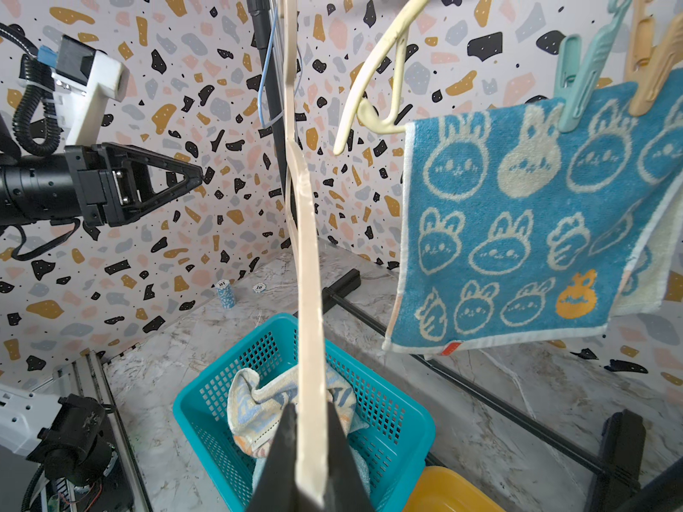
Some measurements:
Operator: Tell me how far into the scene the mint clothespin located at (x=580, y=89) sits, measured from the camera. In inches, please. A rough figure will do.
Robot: about 8 inches
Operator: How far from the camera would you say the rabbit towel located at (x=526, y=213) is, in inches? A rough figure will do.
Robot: about 10 inches
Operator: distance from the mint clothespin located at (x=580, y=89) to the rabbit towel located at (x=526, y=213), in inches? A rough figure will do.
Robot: about 3 inches
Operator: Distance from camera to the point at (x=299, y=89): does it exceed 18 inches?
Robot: yes
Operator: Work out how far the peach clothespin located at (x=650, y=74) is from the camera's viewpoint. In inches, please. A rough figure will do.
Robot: about 9 inches
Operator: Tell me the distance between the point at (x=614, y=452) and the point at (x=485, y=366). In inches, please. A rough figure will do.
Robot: about 8 inches
